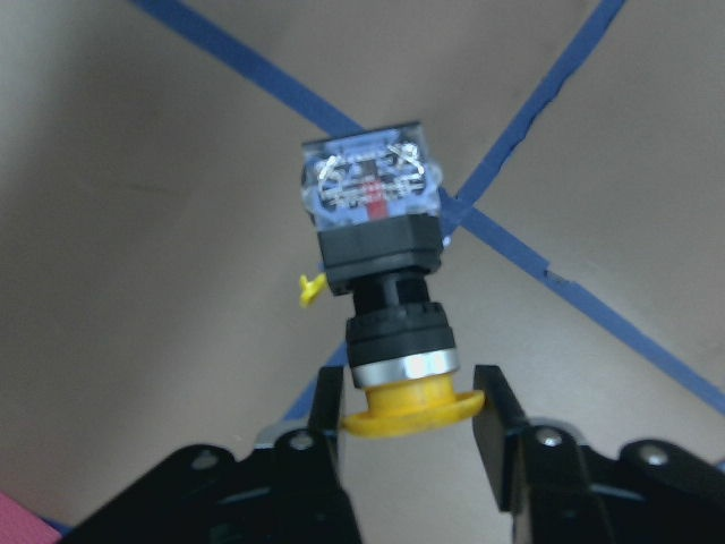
### I need to know if the surface at (83, 252) is closer than 3 in to the camera. Format: JSON
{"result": false}

### In the actual world, the surface at (360, 490) is how far from the surface at (339, 400) in inches? Round it. Format: JSON
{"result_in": 6}

### Less than 15 in between the lens and the surface at (36, 124)? Format: JSON
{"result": true}

### is the surface at (255, 184) closer than 5.4 in to the camera
Format: JSON
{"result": false}

### Compare the depth of the surface at (564, 160) and the surface at (360, 490); which is closer to the camera? Format: JSON
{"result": "surface at (564, 160)"}

### Which is more close to camera, the surface at (339, 400) or the surface at (518, 147)? Format: JSON
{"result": "surface at (339, 400)"}

